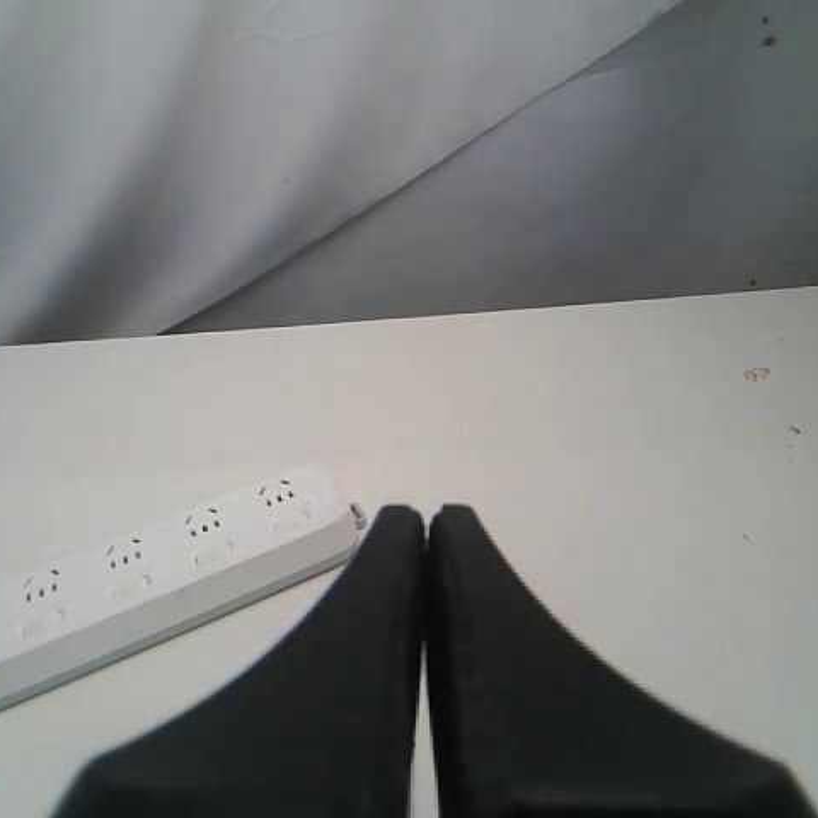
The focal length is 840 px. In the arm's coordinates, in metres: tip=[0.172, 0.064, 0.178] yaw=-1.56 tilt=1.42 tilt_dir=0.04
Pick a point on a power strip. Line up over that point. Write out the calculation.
Power strip: pixel (109, 599)
Going straight down, the gripper lands: below the picture
Offset right in the picture: about -0.189 m
Offset up in the picture: about 0.226 m
Picture right, in the arm's axes = (cos(yaw), sin(yaw)) = (cos(-1.56), sin(-1.56)) = (0.011, -1.000)
Picture up, in the arm's axes = (-sin(yaw), cos(yaw)) = (1.000, 0.011)
Move = offset right * picture right + offset up * picture up = -0.189 * (0.011, -1.000) + 0.226 * (1.000, 0.011) = (0.224, 0.191) m
New position = tip + move = (0.172, 0.064) + (0.224, 0.191) = (0.396, 0.255) m
Length of the move = sqrt(0.224^2 + 0.191^2) = 0.294 m
Lined up before moving (within 0.02 m)? 0.294 >= 0.02, so no
